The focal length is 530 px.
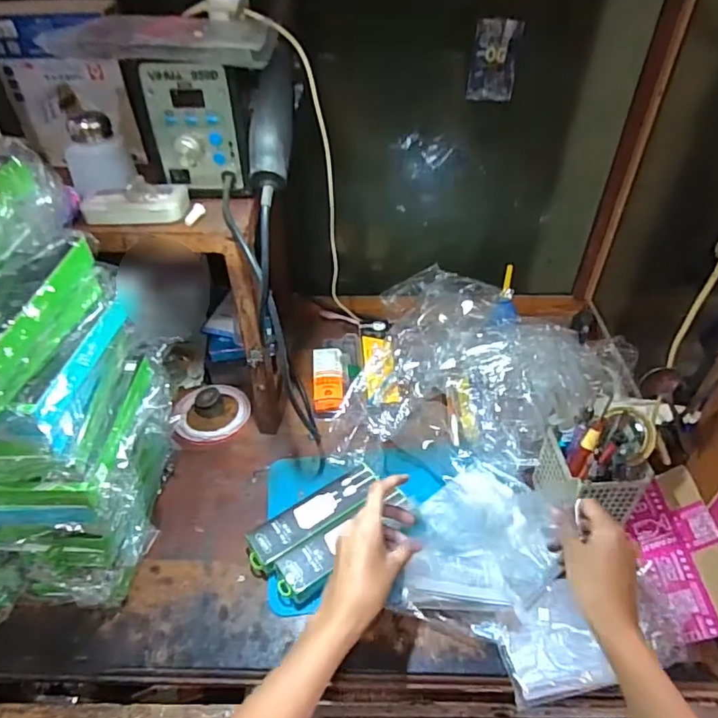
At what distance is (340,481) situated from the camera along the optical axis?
619 mm

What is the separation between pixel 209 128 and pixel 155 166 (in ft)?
0.263

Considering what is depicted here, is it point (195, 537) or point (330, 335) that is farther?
point (330, 335)

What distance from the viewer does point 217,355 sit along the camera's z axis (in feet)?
2.267

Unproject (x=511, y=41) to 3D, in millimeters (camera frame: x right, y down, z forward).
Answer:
(176, -367, 623)

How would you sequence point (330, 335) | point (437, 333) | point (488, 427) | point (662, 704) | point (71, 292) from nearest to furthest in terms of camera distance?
point (662, 704) → point (71, 292) → point (488, 427) → point (437, 333) → point (330, 335)

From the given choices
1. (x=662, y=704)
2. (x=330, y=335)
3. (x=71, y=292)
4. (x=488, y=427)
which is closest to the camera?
(x=662, y=704)

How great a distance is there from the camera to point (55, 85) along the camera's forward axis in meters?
0.567

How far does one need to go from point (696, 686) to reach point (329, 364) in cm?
52.7

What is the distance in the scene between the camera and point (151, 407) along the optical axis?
0.506 meters

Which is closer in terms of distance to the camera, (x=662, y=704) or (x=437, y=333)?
(x=662, y=704)

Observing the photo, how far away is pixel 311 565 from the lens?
54.2 cm

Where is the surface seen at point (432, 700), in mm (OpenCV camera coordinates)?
(69, 318, 495)

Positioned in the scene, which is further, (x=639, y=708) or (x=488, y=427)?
(x=488, y=427)

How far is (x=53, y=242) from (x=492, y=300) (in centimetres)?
50.5

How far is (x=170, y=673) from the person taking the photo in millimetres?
499

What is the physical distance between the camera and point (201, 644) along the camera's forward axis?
51.0 cm

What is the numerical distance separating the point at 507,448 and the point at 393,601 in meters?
0.220

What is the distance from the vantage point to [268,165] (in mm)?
463

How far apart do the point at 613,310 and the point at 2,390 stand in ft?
2.850

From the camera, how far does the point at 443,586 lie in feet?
1.732

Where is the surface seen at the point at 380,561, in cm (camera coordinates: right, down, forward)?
(1.8, 17.6, 46.1)

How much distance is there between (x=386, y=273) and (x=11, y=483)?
2.177 ft
